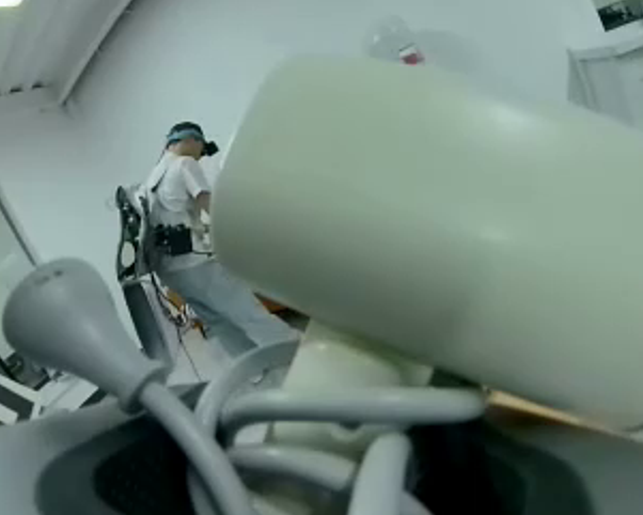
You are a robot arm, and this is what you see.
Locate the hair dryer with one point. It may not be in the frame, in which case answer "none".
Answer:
(471, 236)
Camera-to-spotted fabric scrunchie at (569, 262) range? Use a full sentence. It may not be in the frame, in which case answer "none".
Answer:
none
